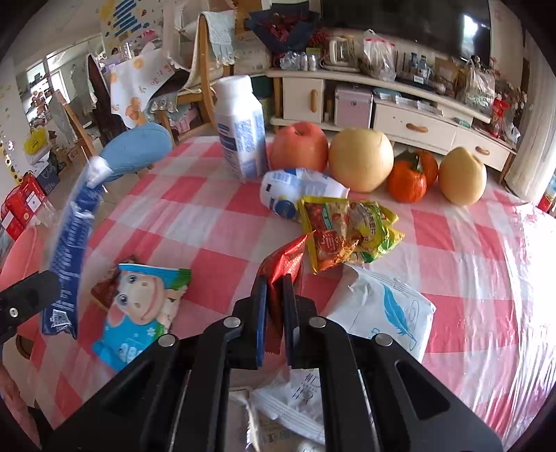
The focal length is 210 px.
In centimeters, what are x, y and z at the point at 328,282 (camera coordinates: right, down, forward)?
(4.7, 4.8, 17.8)

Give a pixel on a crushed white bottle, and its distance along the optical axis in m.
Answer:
(299, 191), 0.221 m

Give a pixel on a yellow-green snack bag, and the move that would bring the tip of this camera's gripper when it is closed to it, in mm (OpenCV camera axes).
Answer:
(351, 233), offset (63, -31, 42)

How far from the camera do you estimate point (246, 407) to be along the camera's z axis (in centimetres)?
9.8

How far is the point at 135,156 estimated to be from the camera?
526 mm

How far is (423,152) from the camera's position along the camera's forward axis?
0.23 meters

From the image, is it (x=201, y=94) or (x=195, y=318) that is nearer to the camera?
(x=195, y=318)

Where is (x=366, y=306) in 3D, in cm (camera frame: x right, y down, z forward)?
(6.6, 5.7, 13.6)

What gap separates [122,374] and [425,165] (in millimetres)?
332

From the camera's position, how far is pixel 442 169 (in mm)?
217

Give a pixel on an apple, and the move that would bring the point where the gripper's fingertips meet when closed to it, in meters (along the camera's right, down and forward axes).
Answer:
(299,146), offset (0.027, -0.127, 0.099)

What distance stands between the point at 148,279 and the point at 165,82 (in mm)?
1437

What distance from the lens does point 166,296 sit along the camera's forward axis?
5.91 inches

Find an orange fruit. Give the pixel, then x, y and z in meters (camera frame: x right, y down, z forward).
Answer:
(407,181), at (0.154, -0.053, 0.210)

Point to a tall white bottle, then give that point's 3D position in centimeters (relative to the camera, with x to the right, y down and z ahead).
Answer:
(242, 132), at (-3.7, -10.7, 22.4)

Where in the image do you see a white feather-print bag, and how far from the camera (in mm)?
(382, 309), 132 mm

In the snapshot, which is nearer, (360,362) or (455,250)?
(360,362)

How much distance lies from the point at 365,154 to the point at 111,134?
1692mm

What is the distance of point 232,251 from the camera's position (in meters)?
0.21

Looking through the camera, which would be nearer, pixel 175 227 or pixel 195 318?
pixel 195 318

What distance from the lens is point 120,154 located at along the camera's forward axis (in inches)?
19.68

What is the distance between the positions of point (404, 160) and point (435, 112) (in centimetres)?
119.1

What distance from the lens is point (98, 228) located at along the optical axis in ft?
0.82
